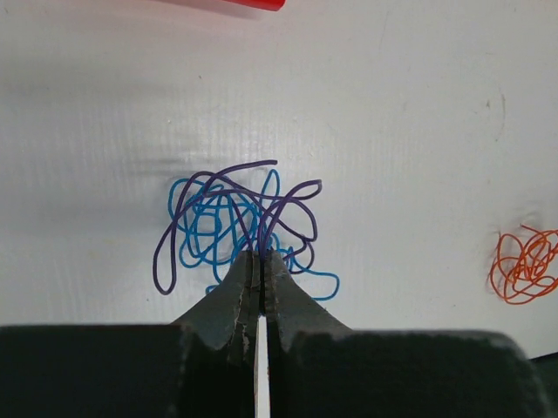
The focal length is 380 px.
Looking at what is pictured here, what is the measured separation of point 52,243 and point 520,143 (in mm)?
352

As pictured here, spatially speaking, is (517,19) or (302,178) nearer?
(302,178)

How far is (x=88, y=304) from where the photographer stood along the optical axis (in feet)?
0.705

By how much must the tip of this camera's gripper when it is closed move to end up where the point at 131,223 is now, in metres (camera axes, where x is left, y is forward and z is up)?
(0.079, 0.067, 0.012)

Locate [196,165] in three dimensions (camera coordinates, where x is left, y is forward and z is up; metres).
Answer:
(0.050, 0.224, 0.026)

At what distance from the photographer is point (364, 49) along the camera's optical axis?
0.819 feet

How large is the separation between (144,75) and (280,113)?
0.083 m

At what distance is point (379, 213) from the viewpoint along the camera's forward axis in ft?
0.907

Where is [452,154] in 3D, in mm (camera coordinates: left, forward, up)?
(-133, 291, 42)

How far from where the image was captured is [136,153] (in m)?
0.210

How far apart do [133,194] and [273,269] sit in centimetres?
13.0

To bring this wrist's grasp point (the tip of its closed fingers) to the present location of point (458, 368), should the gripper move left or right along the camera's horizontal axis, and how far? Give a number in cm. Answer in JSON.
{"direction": "right", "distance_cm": 2.1}

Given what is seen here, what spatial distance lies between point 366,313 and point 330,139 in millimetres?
136

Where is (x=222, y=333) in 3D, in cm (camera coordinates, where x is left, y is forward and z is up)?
(1.1, 6.9, -2.3)

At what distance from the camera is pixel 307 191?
25.2 cm

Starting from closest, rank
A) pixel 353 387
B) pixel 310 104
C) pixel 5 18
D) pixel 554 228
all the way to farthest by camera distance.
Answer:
pixel 353 387
pixel 5 18
pixel 310 104
pixel 554 228

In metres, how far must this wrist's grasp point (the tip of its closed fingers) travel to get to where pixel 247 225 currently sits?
0.093

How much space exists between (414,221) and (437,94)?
9.5 cm

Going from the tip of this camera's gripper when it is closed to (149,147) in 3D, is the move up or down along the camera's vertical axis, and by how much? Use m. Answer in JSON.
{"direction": "up", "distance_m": 0.056}

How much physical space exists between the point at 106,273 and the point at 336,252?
0.497 ft

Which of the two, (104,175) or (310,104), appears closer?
(104,175)

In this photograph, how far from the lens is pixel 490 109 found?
0.297 metres

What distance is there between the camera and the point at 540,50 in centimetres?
30.5

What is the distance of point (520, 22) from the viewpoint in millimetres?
292

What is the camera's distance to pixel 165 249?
0.225 m

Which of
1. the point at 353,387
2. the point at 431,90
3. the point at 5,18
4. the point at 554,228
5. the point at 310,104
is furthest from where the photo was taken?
the point at 554,228

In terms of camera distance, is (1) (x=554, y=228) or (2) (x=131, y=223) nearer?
(2) (x=131, y=223)
